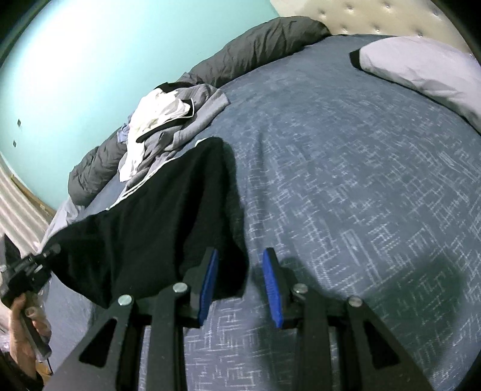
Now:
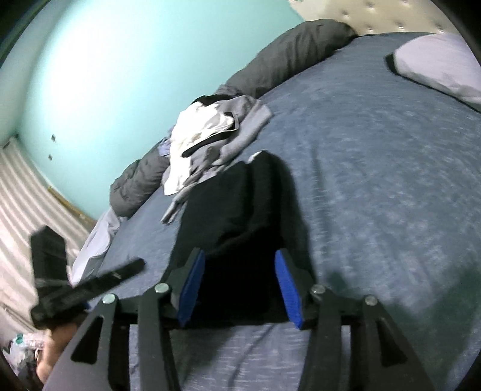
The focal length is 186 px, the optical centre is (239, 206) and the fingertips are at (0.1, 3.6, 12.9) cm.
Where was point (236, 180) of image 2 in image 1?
[184, 165]
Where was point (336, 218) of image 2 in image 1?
[273, 197]
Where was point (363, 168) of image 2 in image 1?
[307, 151]
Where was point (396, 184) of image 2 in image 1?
[340, 165]
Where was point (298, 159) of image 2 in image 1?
[244, 143]
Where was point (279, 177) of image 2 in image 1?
[224, 161]
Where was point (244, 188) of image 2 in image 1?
[191, 172]
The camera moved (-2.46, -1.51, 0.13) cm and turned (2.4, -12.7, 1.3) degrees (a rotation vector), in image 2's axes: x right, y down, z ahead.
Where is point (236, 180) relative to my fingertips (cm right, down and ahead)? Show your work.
In image 1: (184, 165)
Lens distortion: too large to triangulate
Estimated depth ~ 27.6 cm
Right of the camera = (x - centre x) * depth / focal length = (236 - 239) * 27.6 / 186 = -0.4 cm
Down from the camera = (y - centre y) * depth / focal length = (180 - 206) * 27.6 / 186 = -3.9 cm
From the fingertips = (right, down, depth) - fingertips = (-0.4, -3.9, 27.6) - (0.1, 3.6, 12.9) = (-0.5, -7.5, 14.7) cm
Would closing now pinch that exact spot? no
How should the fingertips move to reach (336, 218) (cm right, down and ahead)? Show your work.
In image 1: (273, 197)
Lens distortion: too large to triangulate
Estimated depth ~ 16.9 cm
Right of the camera ~ 9.7 cm
Down from the camera ~ 1.2 cm
From the fingertips = (right, down, depth) - fingertips = (9.7, 1.2, 16.9) - (0.1, 3.6, 12.9) = (9.6, -2.4, 4.0) cm
Would closing now pinch that exact spot? no
